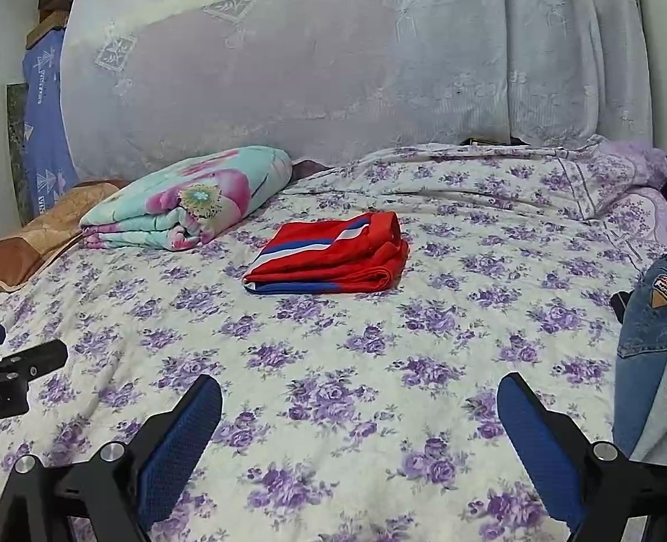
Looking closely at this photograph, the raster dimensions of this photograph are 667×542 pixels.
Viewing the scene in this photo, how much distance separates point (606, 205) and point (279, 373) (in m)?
0.742

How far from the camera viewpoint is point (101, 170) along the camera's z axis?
1.073 metres

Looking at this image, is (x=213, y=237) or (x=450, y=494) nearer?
(x=450, y=494)

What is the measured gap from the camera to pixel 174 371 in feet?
1.170

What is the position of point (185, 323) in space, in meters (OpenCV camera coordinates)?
(-0.196, 0.067, 0.438)

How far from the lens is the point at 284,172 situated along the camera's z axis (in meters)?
0.925

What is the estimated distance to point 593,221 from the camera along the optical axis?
60.3cm

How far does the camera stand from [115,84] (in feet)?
2.987

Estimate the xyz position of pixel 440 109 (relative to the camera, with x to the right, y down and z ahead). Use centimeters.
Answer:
(25.1, -39.1, 76.8)

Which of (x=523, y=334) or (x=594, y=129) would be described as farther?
(x=594, y=129)

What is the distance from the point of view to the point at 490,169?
0.718 metres

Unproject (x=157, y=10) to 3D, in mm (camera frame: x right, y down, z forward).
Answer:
(-569, -810, 791)

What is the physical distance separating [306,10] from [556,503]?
1.033 m

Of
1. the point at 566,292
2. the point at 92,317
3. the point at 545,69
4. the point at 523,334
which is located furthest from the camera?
the point at 545,69

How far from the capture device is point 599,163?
2.021 feet

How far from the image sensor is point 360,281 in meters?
0.473

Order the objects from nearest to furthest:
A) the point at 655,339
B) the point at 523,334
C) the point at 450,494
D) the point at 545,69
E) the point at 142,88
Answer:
the point at 450,494 → the point at 655,339 → the point at 523,334 → the point at 545,69 → the point at 142,88

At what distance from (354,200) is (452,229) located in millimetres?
246

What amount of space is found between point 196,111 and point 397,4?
25.35 inches

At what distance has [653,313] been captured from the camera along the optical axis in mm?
254

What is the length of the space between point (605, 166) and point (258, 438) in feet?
2.691

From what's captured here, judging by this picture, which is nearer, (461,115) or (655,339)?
(655,339)

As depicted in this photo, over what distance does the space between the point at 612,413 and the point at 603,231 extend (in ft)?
1.639
